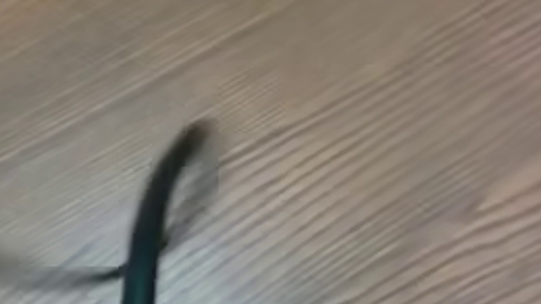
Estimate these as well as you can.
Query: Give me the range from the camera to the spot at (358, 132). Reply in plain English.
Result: The spot at (358, 132) appears at a camera distance of 51.6 centimetres.
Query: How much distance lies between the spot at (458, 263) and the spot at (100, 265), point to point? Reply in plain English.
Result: The estimated distance from the spot at (100, 265) to the spot at (458, 263) is 24.5 centimetres.
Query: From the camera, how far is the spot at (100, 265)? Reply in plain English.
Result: The spot at (100, 265) is at a depth of 46.5 centimetres.
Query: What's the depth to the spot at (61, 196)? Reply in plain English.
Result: The picture puts the spot at (61, 196) at a depth of 48.1 centimetres.
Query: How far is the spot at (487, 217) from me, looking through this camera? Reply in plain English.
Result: The distance from the camera to the spot at (487, 217) is 49.8 centimetres.
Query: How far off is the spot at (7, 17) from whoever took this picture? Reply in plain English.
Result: Seen from the camera, the spot at (7, 17) lies at a depth of 53.5 centimetres.
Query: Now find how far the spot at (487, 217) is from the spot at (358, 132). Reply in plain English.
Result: The vector from the spot at (358, 132) to the spot at (487, 217) has a length of 10.5 centimetres.
